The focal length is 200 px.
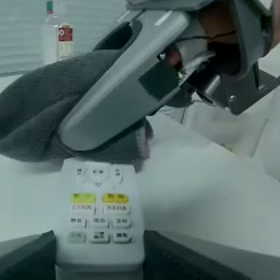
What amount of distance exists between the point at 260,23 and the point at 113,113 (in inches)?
3.96

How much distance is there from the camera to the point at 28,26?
436 millimetres

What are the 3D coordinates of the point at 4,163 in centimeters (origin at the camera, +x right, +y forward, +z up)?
(-11.9, 15.2, -2.1)

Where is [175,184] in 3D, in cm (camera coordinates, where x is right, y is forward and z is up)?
(2.9, 16.5, -3.7)

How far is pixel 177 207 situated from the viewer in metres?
0.144

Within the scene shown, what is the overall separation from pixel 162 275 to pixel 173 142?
0.536 feet

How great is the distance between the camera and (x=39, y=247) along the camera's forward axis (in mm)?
70

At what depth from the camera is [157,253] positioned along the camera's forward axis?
81mm

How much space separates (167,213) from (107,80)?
0.097 meters

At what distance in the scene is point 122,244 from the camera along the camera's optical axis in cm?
9.4

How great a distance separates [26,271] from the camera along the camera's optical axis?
0.057 m

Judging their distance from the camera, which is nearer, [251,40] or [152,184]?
[251,40]

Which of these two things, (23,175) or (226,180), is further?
(226,180)

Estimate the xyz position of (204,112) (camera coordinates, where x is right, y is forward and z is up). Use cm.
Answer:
(28.5, 88.5, 11.9)

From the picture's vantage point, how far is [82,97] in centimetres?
11.2

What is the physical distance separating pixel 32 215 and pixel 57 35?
1.261 feet

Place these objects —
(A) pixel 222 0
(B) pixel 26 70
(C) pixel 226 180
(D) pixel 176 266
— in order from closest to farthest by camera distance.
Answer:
1. (D) pixel 176 266
2. (A) pixel 222 0
3. (C) pixel 226 180
4. (B) pixel 26 70

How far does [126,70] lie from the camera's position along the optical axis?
101 mm

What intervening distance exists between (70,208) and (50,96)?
0.218 ft

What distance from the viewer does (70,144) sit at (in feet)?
0.392

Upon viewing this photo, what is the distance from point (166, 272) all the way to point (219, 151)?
0.172 metres

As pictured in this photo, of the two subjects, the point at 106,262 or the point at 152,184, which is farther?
the point at 152,184

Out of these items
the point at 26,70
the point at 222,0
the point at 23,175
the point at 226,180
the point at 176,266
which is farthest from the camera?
the point at 26,70
